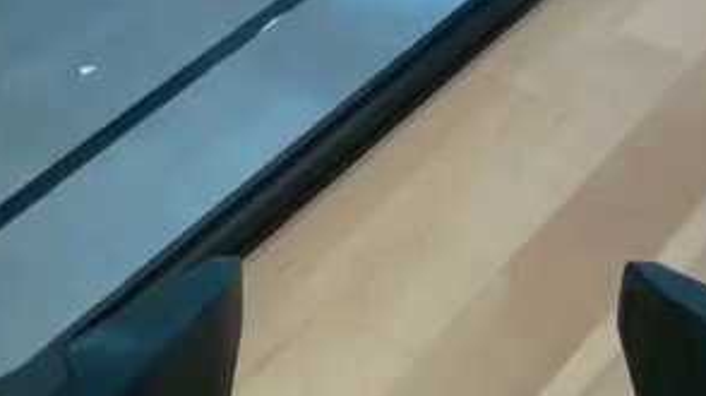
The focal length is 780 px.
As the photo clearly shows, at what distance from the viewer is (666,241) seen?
1.077 feet

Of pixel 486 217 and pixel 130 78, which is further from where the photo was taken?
pixel 130 78

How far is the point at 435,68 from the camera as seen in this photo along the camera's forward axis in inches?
16.38

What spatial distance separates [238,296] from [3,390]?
0.04 meters

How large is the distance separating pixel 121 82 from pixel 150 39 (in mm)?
173

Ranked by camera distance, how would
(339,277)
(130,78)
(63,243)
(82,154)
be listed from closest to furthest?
(339,277), (63,243), (82,154), (130,78)

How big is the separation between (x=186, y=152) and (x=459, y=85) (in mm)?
1364

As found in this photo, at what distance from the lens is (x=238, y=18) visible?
2039 millimetres

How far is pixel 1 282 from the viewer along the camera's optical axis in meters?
1.57

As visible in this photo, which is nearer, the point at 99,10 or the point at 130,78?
the point at 130,78

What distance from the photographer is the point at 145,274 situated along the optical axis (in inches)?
13.99

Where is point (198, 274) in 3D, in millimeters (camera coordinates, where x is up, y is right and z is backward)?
(-10, -20, -99)

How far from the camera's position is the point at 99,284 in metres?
1.50

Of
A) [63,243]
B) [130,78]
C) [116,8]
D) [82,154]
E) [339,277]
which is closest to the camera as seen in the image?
[339,277]

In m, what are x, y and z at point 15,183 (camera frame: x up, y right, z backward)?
(0.034, -0.765, -1.768)

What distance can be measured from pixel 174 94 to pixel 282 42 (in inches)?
11.60

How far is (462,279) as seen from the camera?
33.7 cm

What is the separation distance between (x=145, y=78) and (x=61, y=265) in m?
0.58

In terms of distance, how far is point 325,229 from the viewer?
0.37 metres

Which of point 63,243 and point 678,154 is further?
point 63,243

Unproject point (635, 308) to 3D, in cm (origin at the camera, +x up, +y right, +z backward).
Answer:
(-1.4, 3.7, -10.3)

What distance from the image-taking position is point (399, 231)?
36.2 cm

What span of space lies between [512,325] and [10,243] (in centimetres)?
153.8
